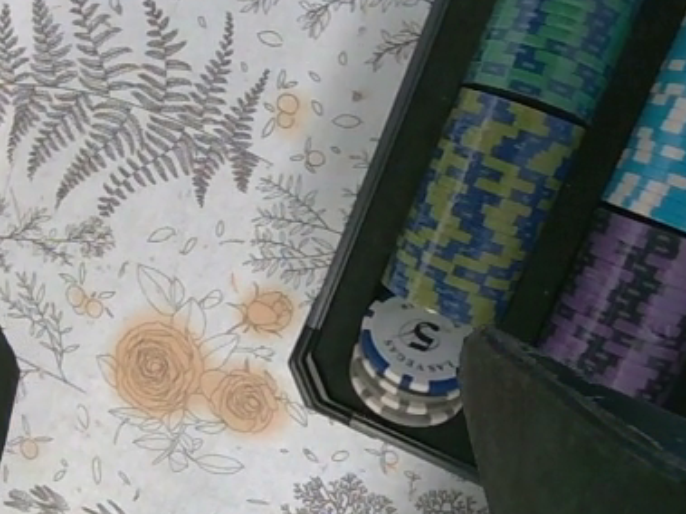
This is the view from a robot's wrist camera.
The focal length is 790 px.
Report the depth value at the point at (496, 382).
A: 5.2 inches B: 2.6 inches C: 0.6 inches D: 1.3 inches
=> A
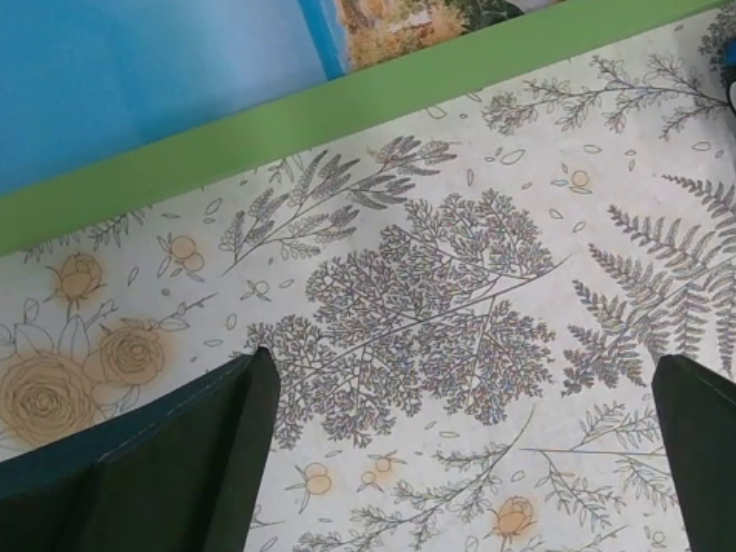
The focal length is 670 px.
Report the depth value at the point at (114, 531).
A: 3.5 inches B: 5.3 inches
=> A
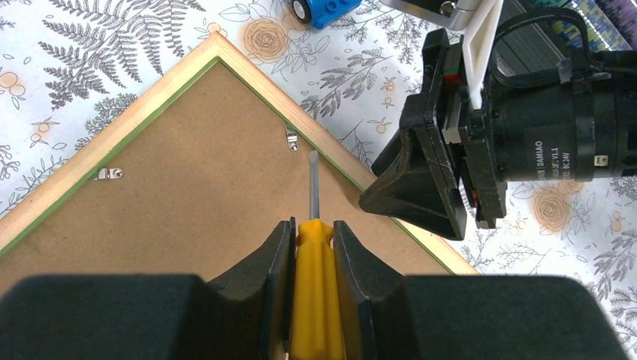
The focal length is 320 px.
Report the depth value at the point at (237, 223).
A: 29.2 inches B: 14.0 inches C: 20.2 inches D: 9.7 inches
=> D
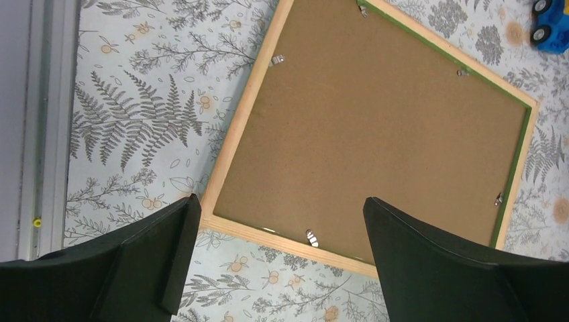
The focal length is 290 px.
Report the depth value at the point at (504, 110).
A: 17.3 inches B: 26.3 inches
=> A
